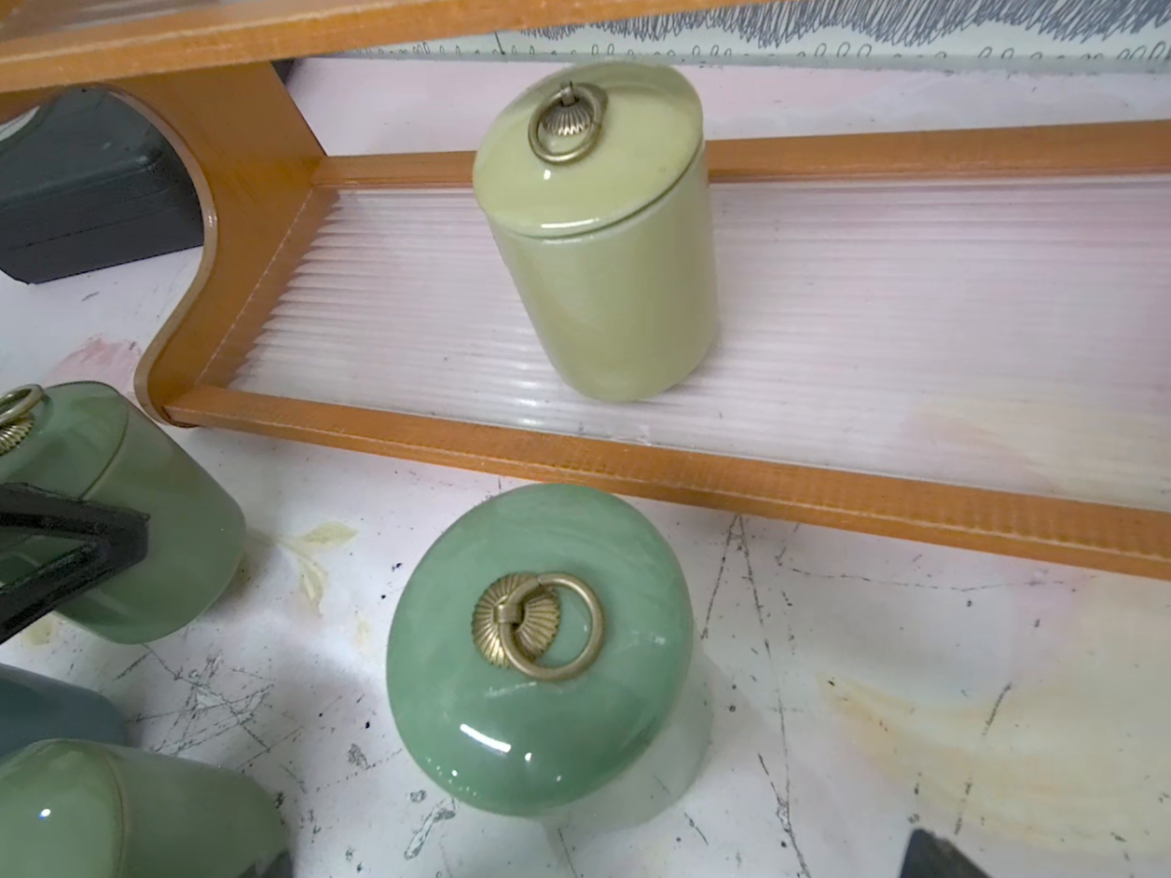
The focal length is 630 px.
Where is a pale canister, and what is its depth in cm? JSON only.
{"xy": [602, 241], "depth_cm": 19.6}
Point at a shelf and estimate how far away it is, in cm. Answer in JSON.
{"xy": [774, 490], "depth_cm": 22.3}
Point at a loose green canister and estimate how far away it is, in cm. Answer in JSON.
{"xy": [543, 657], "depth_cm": 14.2}
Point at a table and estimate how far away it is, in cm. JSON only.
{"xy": [971, 713], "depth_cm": 19.9}
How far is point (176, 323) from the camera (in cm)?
32.8
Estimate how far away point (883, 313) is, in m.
0.268
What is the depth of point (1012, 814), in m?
0.185
